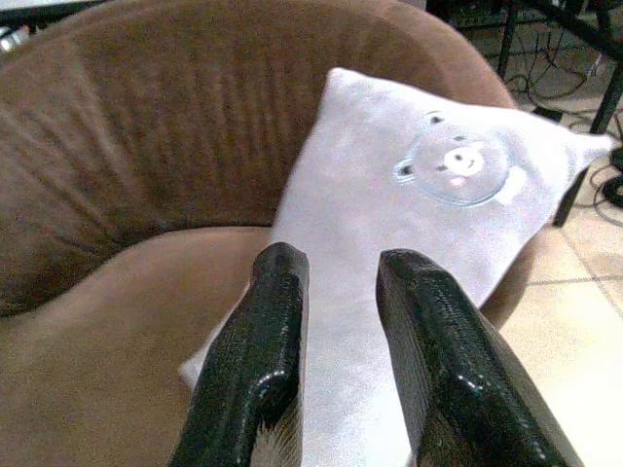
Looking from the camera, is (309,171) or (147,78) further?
(147,78)

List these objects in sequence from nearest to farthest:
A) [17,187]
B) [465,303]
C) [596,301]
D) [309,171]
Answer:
[465,303], [309,171], [17,187], [596,301]

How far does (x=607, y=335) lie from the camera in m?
0.853

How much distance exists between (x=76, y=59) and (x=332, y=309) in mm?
573

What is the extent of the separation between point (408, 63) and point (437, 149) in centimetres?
21.2

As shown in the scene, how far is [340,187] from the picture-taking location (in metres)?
0.374

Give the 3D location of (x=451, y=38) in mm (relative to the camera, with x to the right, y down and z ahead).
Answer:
(176, -240, 499)

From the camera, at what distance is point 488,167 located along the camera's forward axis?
1.057ft

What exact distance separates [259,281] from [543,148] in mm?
320

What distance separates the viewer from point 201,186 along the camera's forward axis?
681mm

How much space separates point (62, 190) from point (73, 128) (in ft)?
0.319

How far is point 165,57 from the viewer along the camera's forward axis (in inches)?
24.04

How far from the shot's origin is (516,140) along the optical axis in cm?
32.2

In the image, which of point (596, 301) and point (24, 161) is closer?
point (24, 161)

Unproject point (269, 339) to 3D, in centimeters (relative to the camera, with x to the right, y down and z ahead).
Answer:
(-0.7, 1.7, 6.2)

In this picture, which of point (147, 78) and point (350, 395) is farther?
point (147, 78)

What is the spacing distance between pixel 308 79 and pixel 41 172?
42.7cm

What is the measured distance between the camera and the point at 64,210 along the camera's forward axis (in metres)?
0.623

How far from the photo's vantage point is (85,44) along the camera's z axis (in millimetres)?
613

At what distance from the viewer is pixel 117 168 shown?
65.2 centimetres

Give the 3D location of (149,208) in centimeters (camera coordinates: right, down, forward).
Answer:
(-28.8, -3.5, 69.9)

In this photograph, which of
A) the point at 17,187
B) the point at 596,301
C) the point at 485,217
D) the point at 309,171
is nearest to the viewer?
the point at 485,217

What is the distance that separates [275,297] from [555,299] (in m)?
1.042
